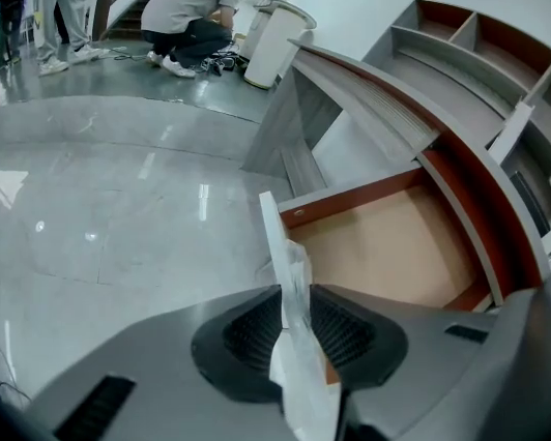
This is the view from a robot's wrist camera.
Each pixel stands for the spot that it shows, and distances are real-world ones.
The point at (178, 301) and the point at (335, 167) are 92.2 centimeters apart.
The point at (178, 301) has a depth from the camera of 50.1 centimeters.
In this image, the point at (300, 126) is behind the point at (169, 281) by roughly 18.7 centimeters.
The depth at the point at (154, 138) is 69.8 centimeters.
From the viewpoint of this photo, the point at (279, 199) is 95.8 centimeters away.
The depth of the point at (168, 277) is 52.4 centimeters.
